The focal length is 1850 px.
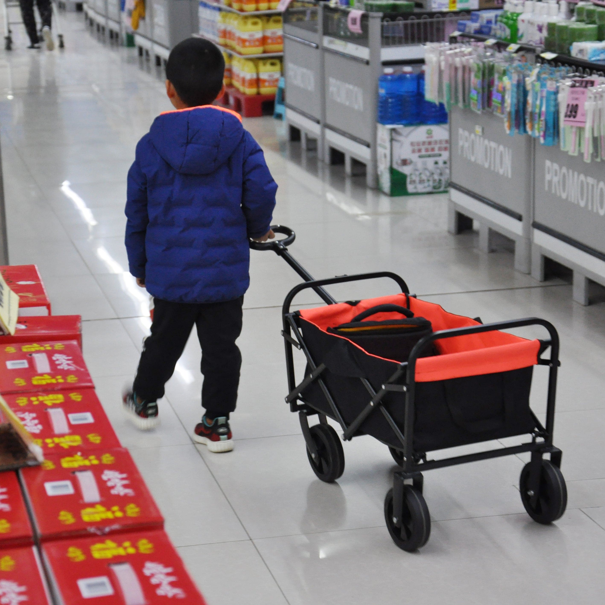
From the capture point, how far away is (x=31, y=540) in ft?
11.0

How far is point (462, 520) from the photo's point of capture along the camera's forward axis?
585 centimetres

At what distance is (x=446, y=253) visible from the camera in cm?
1176

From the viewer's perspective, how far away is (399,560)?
541cm

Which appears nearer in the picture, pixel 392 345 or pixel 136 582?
pixel 136 582

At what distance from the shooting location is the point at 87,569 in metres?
3.19

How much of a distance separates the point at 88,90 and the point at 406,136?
11969 mm

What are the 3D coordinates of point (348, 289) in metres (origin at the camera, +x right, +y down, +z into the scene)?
(0.26, -0.07, 10.42)

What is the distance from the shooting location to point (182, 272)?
636 cm

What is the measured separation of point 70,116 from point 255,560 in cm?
1660

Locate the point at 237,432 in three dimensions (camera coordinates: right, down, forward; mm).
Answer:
(-251, 501, 7165)

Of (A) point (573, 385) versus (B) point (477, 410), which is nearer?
(B) point (477, 410)

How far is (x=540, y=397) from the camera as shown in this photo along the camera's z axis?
7.64 metres

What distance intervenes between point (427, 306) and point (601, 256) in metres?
3.22

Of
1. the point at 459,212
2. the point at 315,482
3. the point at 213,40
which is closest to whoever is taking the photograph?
the point at 315,482

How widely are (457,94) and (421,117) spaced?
2.40 meters

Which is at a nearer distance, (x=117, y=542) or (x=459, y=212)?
(x=117, y=542)

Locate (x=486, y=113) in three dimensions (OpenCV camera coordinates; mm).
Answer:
(1117, -1146, 11260)

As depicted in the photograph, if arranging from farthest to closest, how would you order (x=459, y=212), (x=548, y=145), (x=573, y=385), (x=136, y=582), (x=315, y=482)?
(x=459, y=212), (x=548, y=145), (x=573, y=385), (x=315, y=482), (x=136, y=582)

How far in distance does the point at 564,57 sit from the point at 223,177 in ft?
11.9

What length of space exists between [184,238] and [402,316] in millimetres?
796

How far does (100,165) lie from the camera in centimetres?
1684

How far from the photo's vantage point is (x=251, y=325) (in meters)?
9.37
